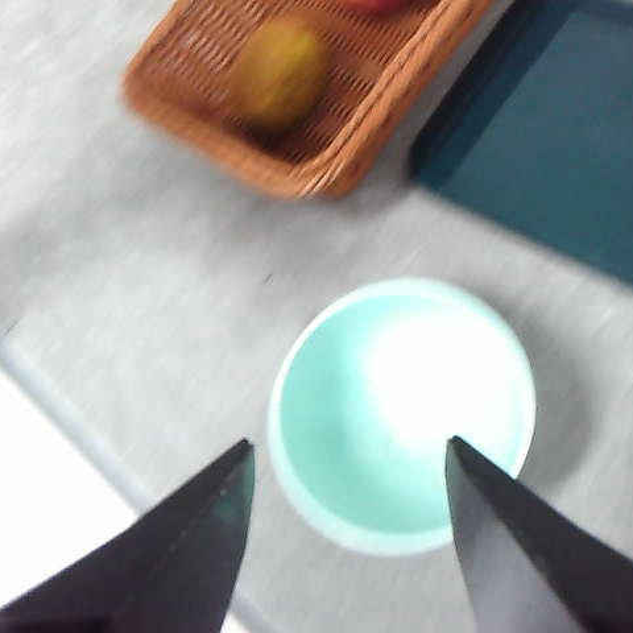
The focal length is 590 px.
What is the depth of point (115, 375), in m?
0.395
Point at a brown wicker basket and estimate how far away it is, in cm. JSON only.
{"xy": [197, 58], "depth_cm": 42.1}
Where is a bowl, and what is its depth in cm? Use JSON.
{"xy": [408, 365], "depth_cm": 32.7}
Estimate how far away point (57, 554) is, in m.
0.364
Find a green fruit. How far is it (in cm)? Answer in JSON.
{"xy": [278, 73], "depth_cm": 36.1}
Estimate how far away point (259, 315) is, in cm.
37.2
